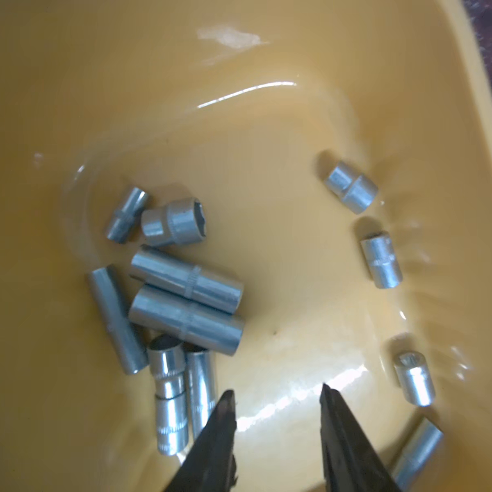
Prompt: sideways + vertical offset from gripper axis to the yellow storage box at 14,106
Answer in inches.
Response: left by 3.2 in and up by 3.4 in

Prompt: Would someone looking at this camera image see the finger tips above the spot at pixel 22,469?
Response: yes

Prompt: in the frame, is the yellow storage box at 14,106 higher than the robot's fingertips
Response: yes

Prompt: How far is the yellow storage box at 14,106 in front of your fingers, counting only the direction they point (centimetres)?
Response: 3.2 cm

